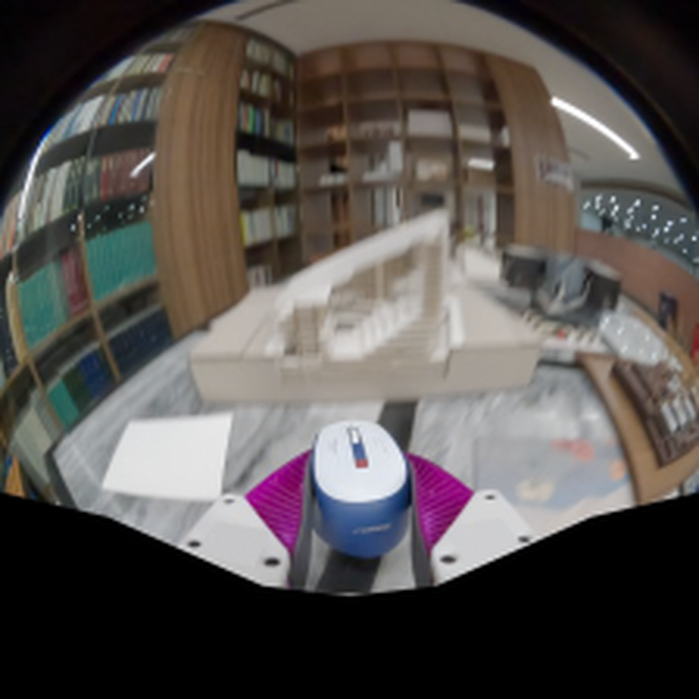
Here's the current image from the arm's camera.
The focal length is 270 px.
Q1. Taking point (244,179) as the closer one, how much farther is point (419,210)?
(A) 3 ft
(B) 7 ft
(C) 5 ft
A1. (B) 7 ft

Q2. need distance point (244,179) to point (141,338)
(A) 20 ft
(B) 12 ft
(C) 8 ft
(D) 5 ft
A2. (D) 5 ft

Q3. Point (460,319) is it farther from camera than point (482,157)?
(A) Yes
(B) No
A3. (B) No

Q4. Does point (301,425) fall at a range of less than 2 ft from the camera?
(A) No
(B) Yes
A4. (B) Yes

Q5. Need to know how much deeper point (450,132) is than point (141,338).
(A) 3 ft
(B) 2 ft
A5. (A) 3 ft

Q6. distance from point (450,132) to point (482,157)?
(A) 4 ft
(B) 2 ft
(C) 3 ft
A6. (B) 2 ft

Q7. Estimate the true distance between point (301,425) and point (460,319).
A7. 1 ft

